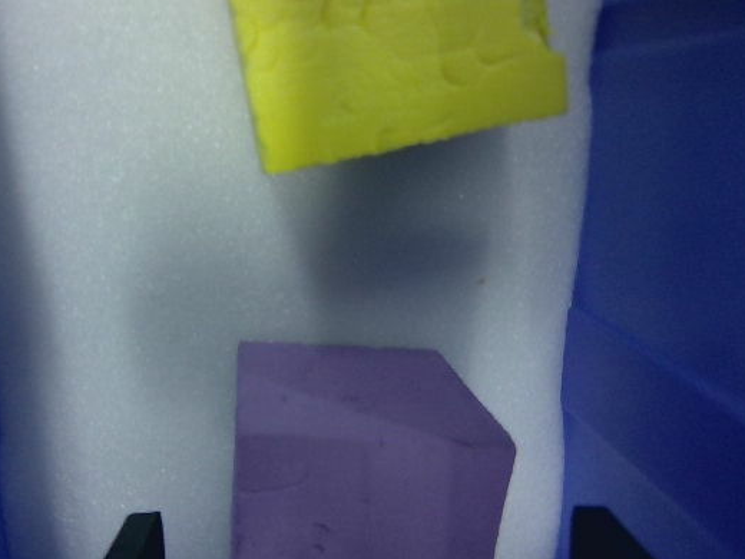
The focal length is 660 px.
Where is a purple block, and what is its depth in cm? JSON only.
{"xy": [364, 503], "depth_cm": 14.2}
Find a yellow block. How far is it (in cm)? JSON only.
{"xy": [400, 50], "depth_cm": 11.8}
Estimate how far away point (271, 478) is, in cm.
14.0
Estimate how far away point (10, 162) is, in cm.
17.5
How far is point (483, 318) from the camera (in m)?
0.20
